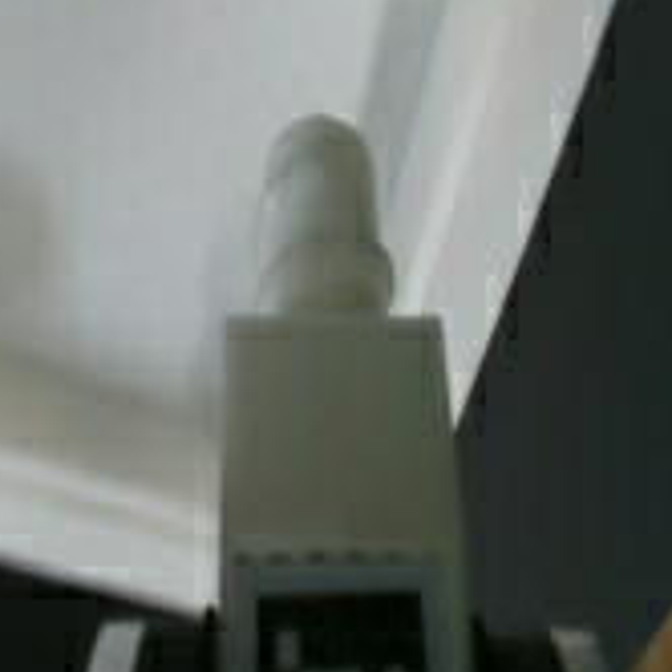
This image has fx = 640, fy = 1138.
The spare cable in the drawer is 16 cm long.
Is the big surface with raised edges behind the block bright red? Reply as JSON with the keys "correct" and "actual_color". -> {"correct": false, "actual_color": "white"}
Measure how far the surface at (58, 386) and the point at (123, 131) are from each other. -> 2.2 in or so.
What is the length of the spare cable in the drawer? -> 16 cm
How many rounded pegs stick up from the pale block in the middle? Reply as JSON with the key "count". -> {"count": 1}
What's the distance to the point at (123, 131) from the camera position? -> I'd estimate 7.0 in.
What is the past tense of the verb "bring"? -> Brought
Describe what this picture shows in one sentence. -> A blurry close-up shows a pale, square-sided piece with a rounded peg at its end, in front of a large white surface with raised edges and a dark background.
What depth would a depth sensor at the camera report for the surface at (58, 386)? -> Around 7.9 in.
